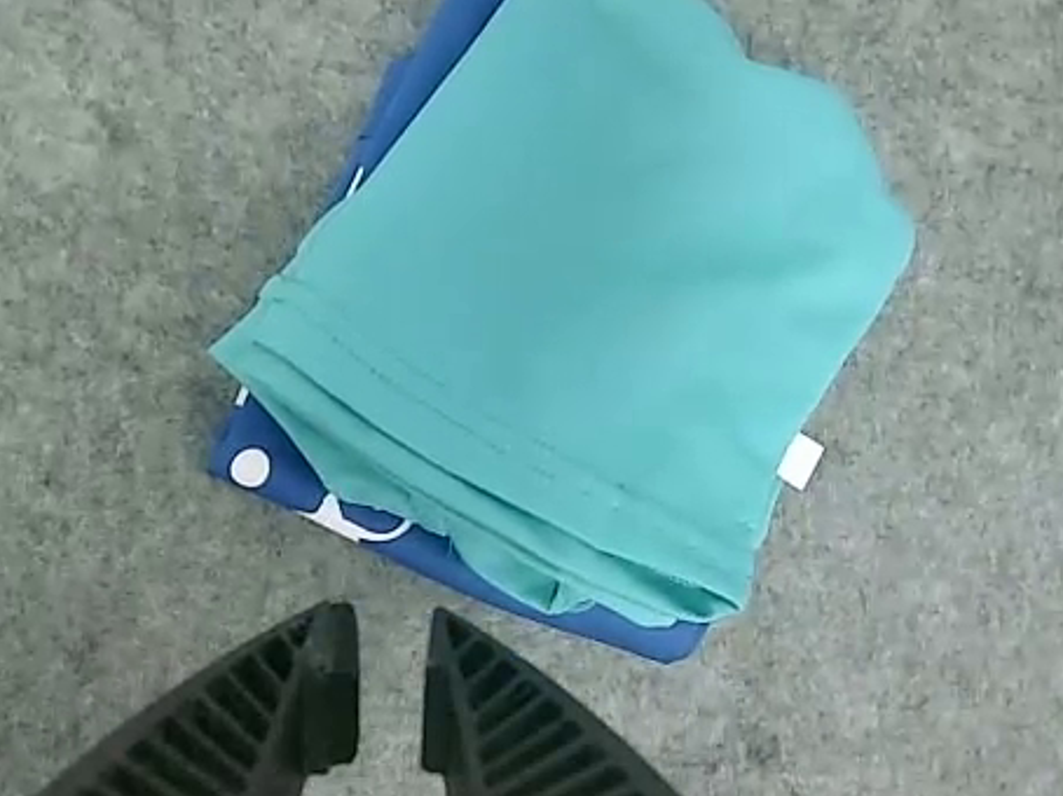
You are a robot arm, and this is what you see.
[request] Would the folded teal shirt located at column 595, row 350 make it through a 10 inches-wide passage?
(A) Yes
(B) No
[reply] A
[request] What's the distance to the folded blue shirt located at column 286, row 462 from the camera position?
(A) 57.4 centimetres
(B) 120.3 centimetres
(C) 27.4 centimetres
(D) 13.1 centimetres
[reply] C
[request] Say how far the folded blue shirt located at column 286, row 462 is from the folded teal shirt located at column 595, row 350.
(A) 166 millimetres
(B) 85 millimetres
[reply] B
